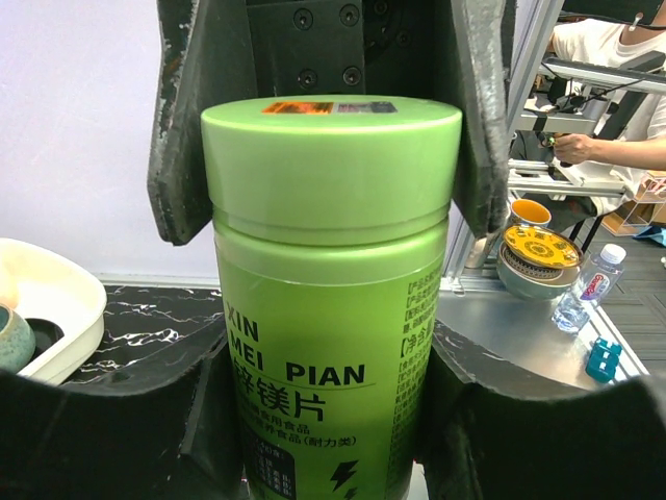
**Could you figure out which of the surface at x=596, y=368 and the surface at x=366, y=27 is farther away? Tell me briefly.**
The surface at x=596, y=368.

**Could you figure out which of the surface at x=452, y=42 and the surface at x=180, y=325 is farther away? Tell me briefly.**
The surface at x=180, y=325.

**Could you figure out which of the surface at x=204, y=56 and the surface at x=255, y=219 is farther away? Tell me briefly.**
The surface at x=204, y=56.

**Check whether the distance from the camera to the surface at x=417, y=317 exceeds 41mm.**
Yes.

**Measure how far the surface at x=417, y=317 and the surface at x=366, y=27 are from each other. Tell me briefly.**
Just about 101mm.

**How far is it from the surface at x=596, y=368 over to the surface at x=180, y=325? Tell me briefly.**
Somewhere around 710mm.

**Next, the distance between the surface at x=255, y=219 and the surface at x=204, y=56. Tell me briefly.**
About 50mm, straight-line.

